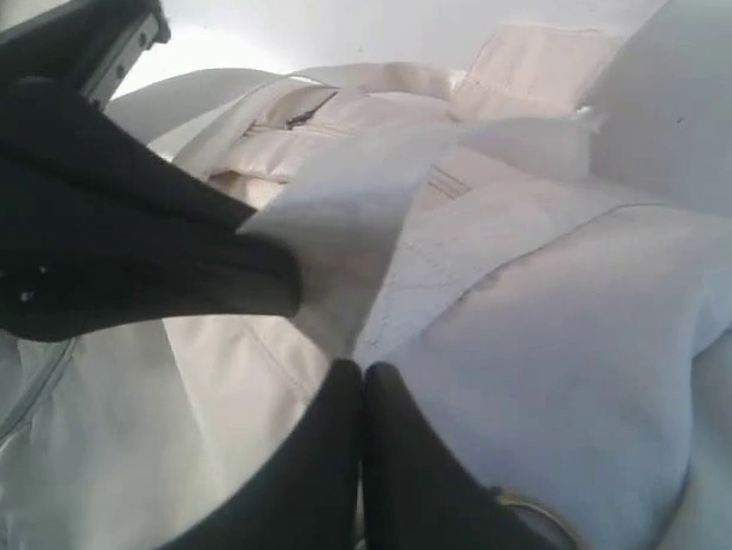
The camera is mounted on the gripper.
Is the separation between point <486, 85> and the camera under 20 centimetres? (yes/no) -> no
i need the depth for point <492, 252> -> 17.6 centimetres
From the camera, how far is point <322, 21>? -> 45.0 centimetres
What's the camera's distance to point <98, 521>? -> 34.8 centimetres
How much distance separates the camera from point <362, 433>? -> 9.4 centimetres
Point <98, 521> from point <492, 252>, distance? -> 29.5 centimetres
